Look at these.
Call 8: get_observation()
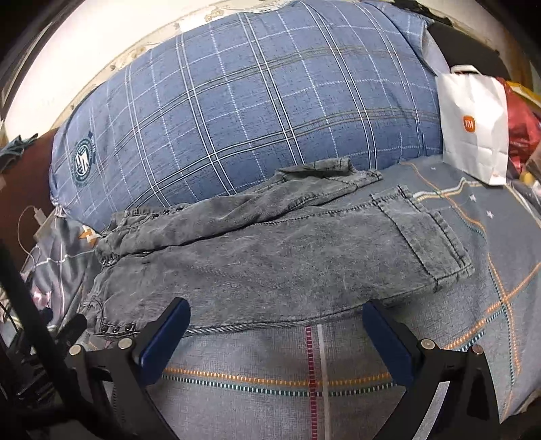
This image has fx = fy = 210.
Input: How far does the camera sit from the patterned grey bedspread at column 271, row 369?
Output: About 14.6 cm
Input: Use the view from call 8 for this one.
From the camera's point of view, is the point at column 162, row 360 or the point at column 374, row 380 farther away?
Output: The point at column 374, row 380
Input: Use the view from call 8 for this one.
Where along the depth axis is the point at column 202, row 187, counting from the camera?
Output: About 41.9 cm
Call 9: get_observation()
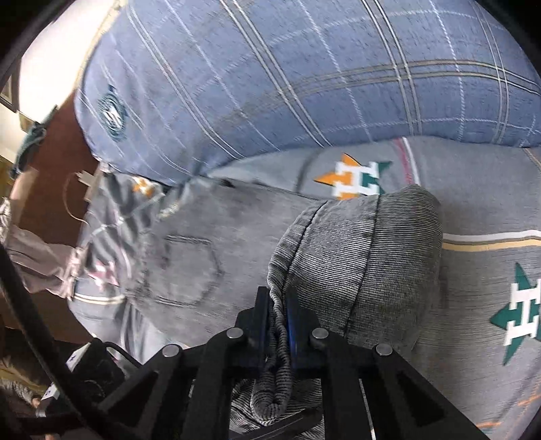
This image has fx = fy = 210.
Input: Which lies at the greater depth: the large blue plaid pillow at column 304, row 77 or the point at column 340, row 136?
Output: The point at column 340, row 136
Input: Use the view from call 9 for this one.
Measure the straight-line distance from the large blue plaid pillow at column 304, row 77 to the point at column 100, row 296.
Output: About 63.5 cm
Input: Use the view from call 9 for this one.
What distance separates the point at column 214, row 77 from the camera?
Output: About 23.8 cm
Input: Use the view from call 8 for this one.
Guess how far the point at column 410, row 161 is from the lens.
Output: About 33.3 cm
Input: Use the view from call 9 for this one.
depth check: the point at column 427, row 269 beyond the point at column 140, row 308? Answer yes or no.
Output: No
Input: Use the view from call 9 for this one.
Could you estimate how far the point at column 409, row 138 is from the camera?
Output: About 23.0 cm
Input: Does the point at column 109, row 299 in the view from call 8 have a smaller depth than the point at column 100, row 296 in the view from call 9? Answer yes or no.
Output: Yes
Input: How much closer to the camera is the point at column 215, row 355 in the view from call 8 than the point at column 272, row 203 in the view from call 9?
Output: 9.0 cm
